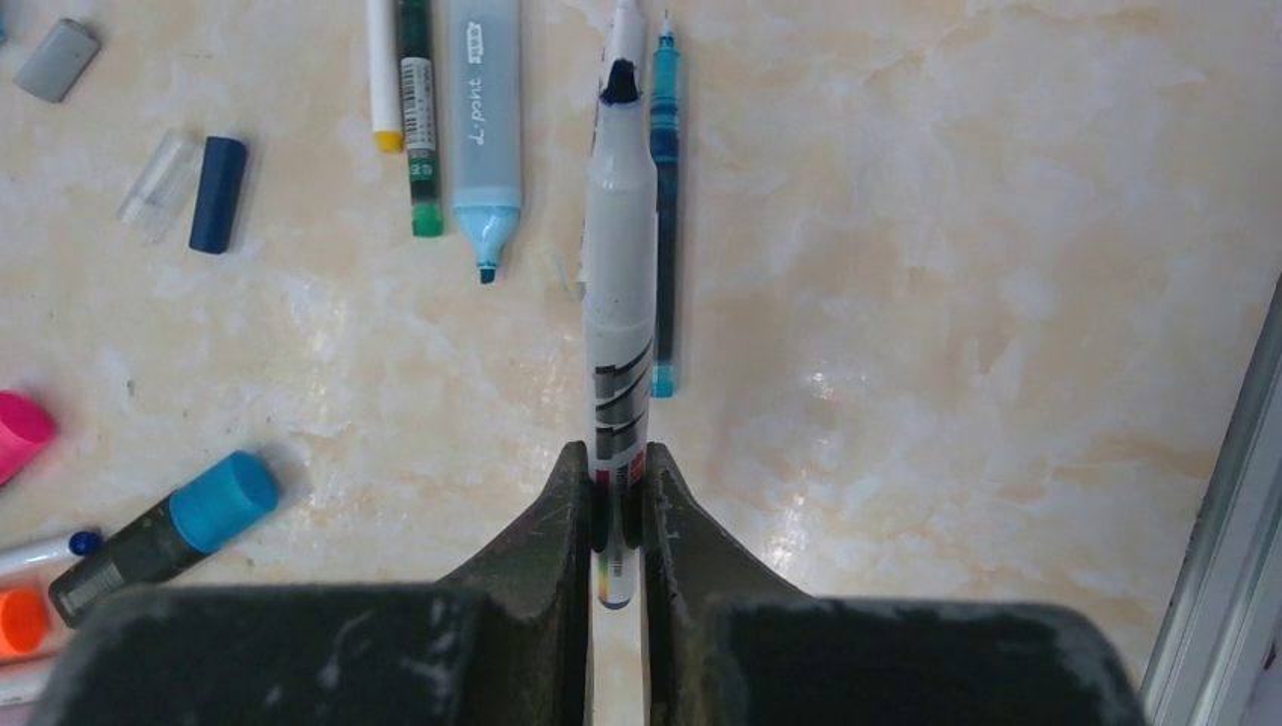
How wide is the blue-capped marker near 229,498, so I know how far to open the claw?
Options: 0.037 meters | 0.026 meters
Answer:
0.026 meters
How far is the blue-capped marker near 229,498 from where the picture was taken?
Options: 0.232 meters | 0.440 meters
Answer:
0.232 meters
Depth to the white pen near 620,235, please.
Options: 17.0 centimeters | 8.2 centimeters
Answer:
8.2 centimeters
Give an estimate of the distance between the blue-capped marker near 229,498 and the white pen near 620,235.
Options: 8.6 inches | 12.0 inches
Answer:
8.6 inches
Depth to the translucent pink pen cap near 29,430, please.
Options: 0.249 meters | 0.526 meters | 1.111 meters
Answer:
0.249 meters
